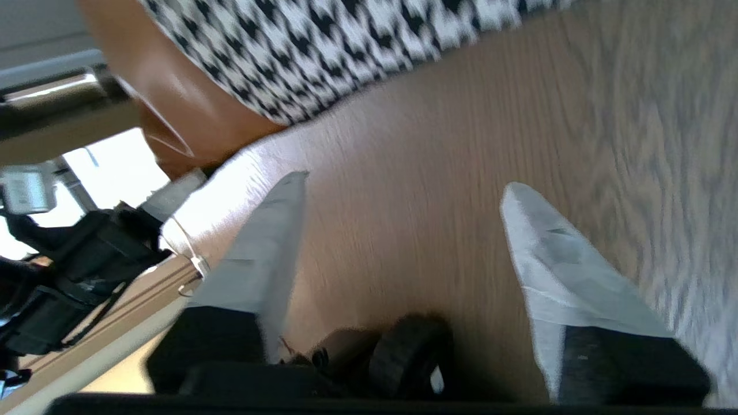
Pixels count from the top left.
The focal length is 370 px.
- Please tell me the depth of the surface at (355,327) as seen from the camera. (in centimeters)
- around 74.2 cm
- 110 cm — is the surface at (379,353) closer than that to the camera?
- yes
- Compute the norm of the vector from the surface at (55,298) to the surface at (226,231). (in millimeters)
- around 718 mm
